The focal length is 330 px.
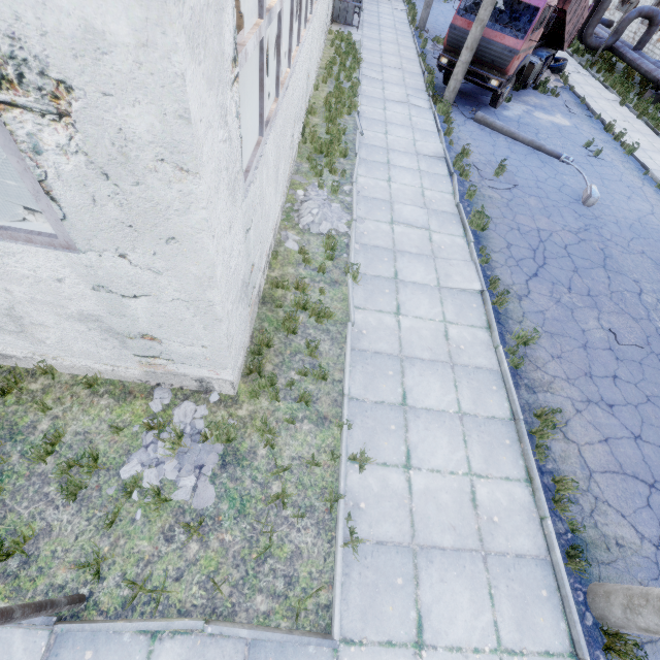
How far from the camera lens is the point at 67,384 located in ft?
16.2

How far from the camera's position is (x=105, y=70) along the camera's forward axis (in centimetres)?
181

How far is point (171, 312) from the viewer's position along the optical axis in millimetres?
3586

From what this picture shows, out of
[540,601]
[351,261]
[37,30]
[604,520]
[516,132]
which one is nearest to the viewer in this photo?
[37,30]

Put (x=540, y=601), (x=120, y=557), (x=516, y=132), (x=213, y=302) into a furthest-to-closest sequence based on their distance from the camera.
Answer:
(x=516, y=132), (x=540, y=601), (x=120, y=557), (x=213, y=302)

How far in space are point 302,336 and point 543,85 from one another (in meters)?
20.4

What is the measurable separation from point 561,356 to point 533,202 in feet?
19.7

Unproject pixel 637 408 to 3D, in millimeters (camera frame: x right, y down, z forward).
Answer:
(5994, 1536, 6426)

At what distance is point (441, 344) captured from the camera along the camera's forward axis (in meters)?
6.53

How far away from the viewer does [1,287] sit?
343cm

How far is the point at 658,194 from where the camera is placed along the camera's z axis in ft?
40.5

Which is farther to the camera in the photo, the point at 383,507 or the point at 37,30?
the point at 383,507

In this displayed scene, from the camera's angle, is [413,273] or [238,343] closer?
[238,343]

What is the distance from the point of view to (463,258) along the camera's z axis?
8.21 m

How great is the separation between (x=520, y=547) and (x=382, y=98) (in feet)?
49.3

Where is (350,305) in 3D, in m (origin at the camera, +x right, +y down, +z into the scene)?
(0.40, -0.48, 6.54)

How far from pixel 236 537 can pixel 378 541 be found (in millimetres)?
1868

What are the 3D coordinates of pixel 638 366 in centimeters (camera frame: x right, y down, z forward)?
(663, 79, 708)

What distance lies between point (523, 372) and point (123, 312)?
6777 millimetres

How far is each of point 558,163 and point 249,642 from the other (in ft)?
53.2

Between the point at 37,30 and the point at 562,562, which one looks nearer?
the point at 37,30

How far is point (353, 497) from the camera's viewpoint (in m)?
4.68

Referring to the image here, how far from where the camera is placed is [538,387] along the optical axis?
6.33 metres
